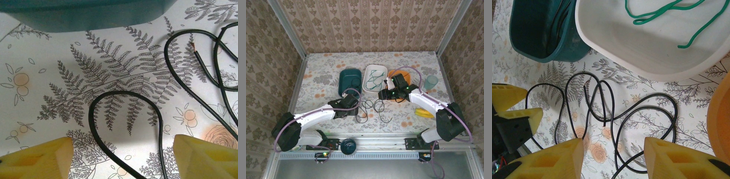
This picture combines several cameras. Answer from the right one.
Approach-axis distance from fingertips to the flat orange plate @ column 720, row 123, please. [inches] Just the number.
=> 0.4
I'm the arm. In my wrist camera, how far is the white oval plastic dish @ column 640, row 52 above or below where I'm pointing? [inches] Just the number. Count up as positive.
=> +1.4
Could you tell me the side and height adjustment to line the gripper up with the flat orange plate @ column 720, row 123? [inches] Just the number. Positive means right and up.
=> (+2.9, +0.3)
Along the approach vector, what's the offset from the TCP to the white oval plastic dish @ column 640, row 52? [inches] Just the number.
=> 4.9
